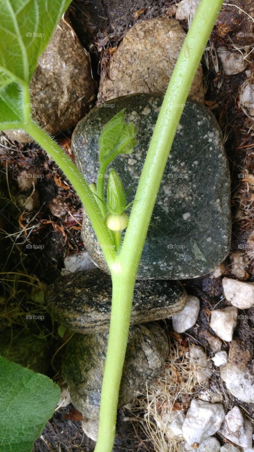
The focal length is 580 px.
Longest side of the green flower bud near x=115, y=194 — how long? 3.0 centimeters
I'm curious how wide the green flower bud near x=115, y=194 is. 0.9 centimeters
Estimate depth: the large dark gray rock near x=180, y=188. 34.6 centimeters
Give me the depth of the green flower bud near x=115, y=194. 27.6 centimeters
To pick up the fuzzy green leaf near x=116, y=138, how wide is it across? 1.8 centimeters
Tell me if the large dark gray rock near x=180, y=188 would slide into a 5 centimeters opening without touching the sides. Answer yes or no. no
Can the hand, opened 5 centimeters, get around the white limestone pebble near x=202, y=421? Answer yes or no. yes
The fuzzy green leaf near x=116, y=138 and the white limestone pebble near x=202, y=421: which one is nearer to the camera? the fuzzy green leaf
